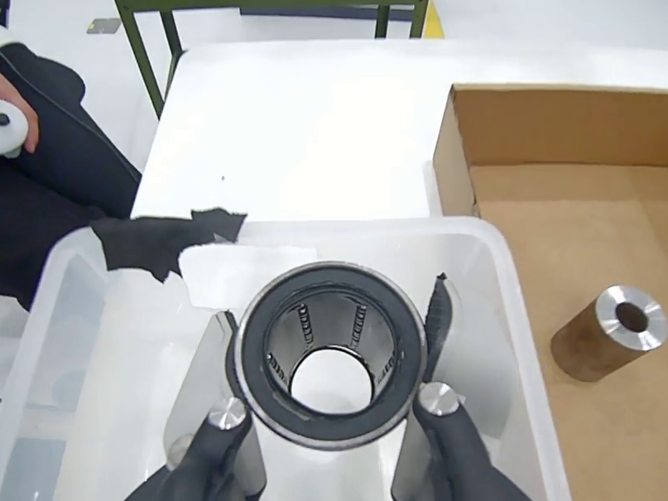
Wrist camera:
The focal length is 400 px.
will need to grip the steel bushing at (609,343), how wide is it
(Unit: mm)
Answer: 37 millimeters.
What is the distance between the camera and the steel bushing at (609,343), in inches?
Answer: 7.7 inches.
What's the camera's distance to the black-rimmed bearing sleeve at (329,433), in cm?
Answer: 9.8 centimeters.
